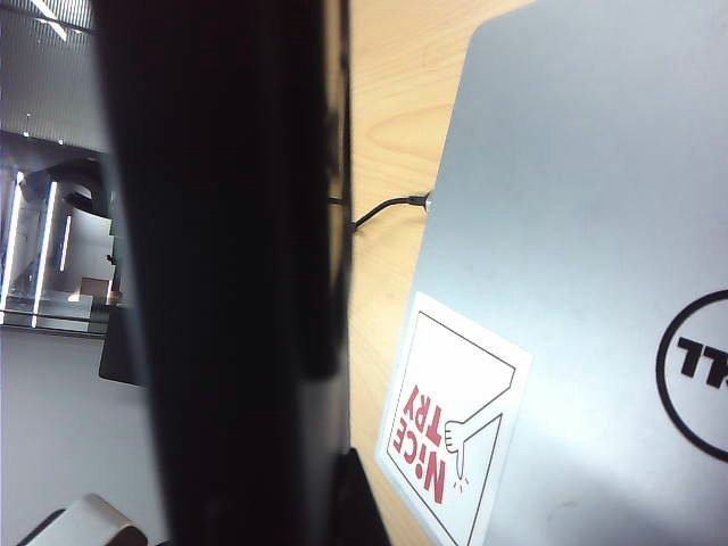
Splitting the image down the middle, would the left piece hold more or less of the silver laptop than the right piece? Less
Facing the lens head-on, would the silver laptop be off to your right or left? Left
